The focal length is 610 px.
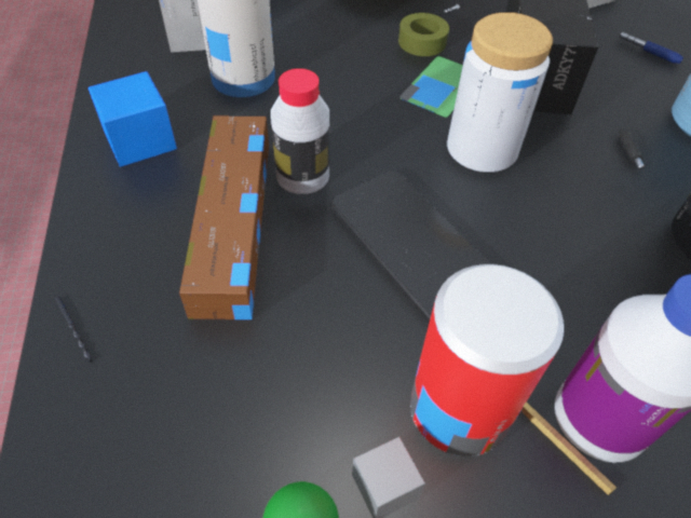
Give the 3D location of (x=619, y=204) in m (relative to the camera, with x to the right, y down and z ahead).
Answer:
(0.237, -0.047, 0.525)

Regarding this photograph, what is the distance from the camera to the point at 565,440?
1.270ft

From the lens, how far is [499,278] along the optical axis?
321mm

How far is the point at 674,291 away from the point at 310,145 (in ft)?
0.934

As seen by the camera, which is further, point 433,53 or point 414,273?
point 433,53

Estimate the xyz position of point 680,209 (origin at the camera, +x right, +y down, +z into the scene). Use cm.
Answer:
(27.3, -4.0, 49.3)

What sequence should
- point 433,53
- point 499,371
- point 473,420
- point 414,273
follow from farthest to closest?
1. point 433,53
2. point 414,273
3. point 473,420
4. point 499,371

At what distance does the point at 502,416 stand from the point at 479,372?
5.3cm

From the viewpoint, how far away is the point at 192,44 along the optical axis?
2.104 feet

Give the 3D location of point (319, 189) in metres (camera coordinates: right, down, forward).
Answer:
(-0.023, -0.061, 0.526)

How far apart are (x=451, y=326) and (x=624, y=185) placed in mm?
323

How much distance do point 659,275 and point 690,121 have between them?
0.186 m

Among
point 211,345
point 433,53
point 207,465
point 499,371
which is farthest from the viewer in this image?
point 433,53

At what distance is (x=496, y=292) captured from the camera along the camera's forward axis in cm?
31.5

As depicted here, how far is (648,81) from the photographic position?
63.5 centimetres

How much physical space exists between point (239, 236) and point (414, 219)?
145 mm

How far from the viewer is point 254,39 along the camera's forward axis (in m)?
0.558

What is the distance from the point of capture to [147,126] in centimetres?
52.0

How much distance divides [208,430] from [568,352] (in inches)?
10.07

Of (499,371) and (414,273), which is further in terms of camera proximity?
(414,273)

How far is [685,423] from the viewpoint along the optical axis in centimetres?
40.3

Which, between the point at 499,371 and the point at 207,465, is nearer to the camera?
the point at 499,371

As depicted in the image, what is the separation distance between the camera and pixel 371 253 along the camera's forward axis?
478 millimetres
